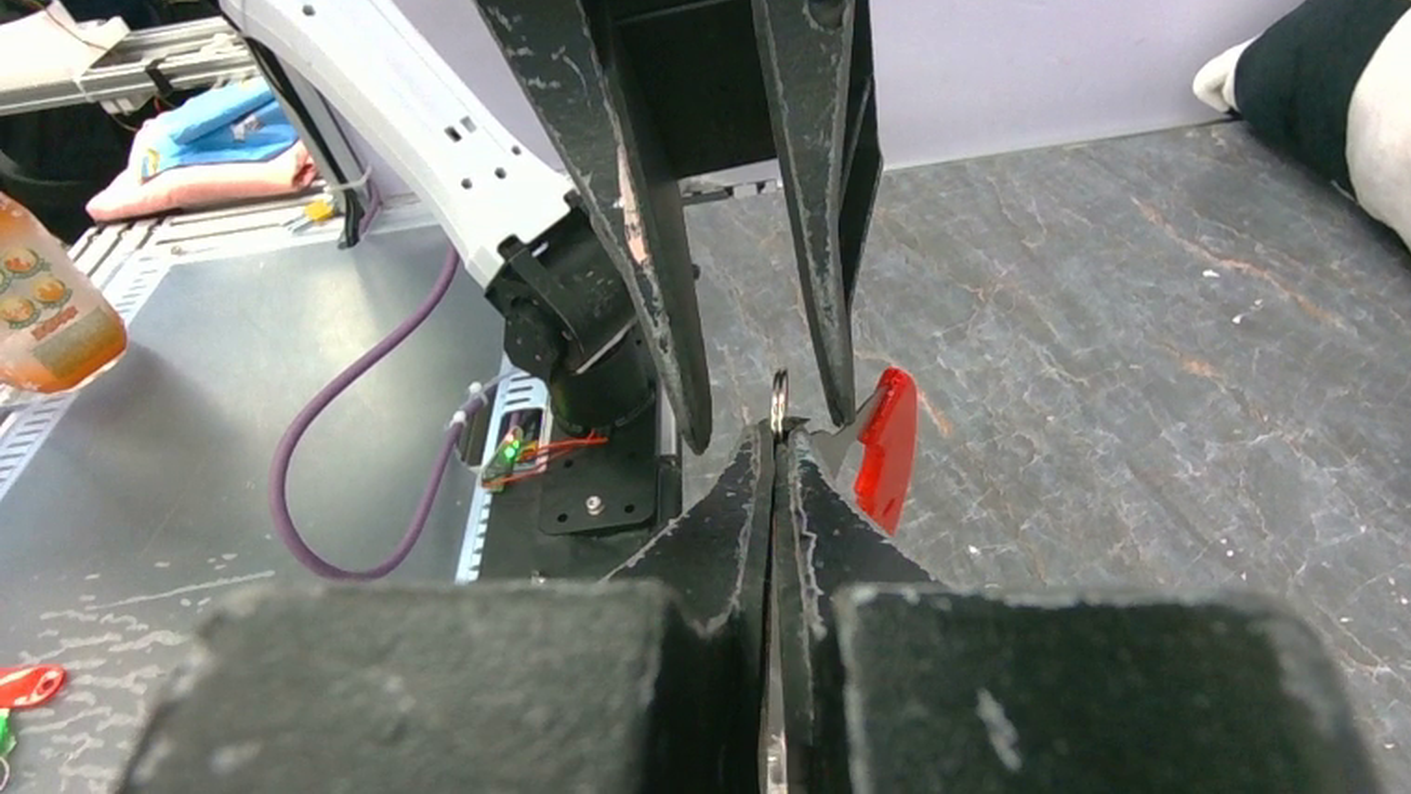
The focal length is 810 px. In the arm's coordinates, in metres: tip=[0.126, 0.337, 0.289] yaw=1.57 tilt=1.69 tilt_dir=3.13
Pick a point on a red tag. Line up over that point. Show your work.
Red tag: at (885, 443)
Going straight down, the gripper lands: below the picture
Gap right in the picture ≈ 0.022 m
Gap up in the picture ≈ 0.028 m
Picture right, in the arm's axes = (cos(yaw), sin(yaw)) = (cos(1.57), sin(1.57)) = (0.001, 1.000)
Picture up, in the arm's axes = (-sin(yaw), cos(yaw)) = (-1.000, 0.001)
Move = gap right × picture right + gap up × picture up = 0.022 × (0.001, 1.000) + 0.028 × (-1.000, 0.001) = (-0.028, 0.022) m
New position = tip + move = (0.126, 0.337) + (-0.028, 0.022) = (0.098, 0.359) m
Distance to move = √((-0.028)² + 0.022²) = 0.036 m
Lined up already (within 0.02 m)? 0.036 ≥ 0.02, so no
